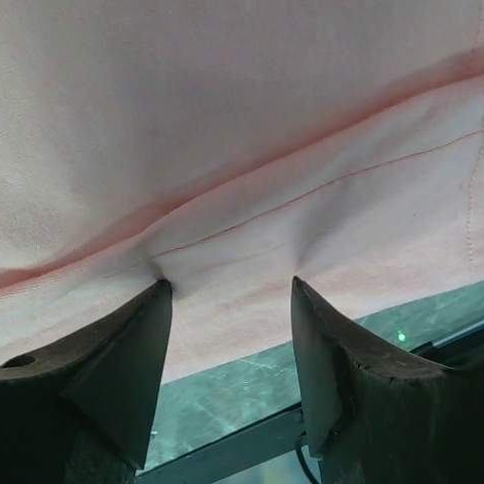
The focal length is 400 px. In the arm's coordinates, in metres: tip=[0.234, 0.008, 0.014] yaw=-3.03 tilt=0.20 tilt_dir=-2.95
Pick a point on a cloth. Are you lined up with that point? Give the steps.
Cloth: at (226, 148)
Where the gripper would land: (228, 284)
Error right in the picture ≈ 0.002 m
Error up in the picture ≈ 0.059 m
Picture right, in the arm's axes = (cos(yaw), sin(yaw)) = (cos(-3.03), sin(-3.03)) = (-0.994, -0.111)
Picture up, in the arm's axes = (-sin(yaw), cos(yaw)) = (0.111, -0.994)
Move = error right × picture right + error up × picture up = 0.002 × (-0.994, -0.111) + 0.059 × (0.111, -0.994) = (0.005, -0.059) m
New position = tip + move = (0.234, 0.008) + (0.005, -0.059) = (0.239, -0.051) m
Distance to move = √(0.005² + (-0.059)²) = 0.059 m
Lined up (within 0.02 m)? 0.059 ≥ 0.02, so no
